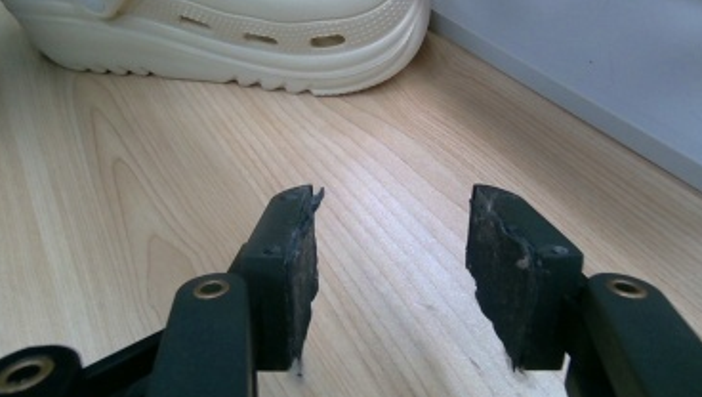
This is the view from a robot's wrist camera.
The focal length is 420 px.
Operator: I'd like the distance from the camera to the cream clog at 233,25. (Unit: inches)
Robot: 8.2 in, roughly.
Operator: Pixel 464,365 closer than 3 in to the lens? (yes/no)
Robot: No
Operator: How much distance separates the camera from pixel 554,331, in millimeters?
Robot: Roughly 75 mm from the viewpoint.
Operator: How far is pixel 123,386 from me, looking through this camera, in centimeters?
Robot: Looks like 6.4 cm.
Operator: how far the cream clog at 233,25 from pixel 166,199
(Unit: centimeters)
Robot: It comes to 9.3 cm.
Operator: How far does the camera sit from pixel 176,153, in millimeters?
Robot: The depth is 222 mm.
